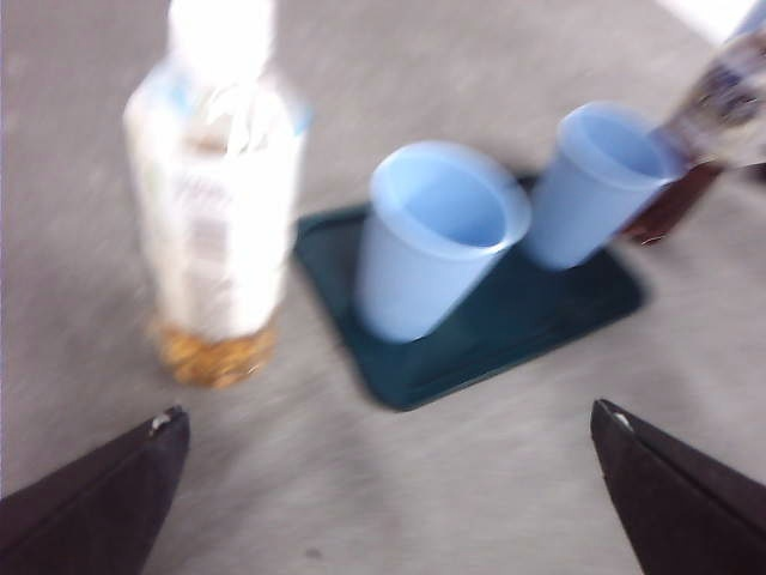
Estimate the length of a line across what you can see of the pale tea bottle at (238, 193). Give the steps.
Physical size ≈ 6.2 cm
Edge pixels: (135, 193), (297, 193)
Size in pixels = 297 − 135 = 162 px
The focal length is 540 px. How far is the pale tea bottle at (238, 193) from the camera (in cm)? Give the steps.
Distance = focal length × physical size ÷ size in pixels = 540 × 6.2 ÷ 162 = 20.7 cm
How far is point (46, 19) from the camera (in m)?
0.46
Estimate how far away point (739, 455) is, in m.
0.38
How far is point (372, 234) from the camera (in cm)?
29.8
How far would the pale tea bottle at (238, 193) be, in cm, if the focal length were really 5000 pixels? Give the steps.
Distance = focal length × physical size ÷ size in pixels = 5000 × 6.2 ÷ 162 = 191.4 cm
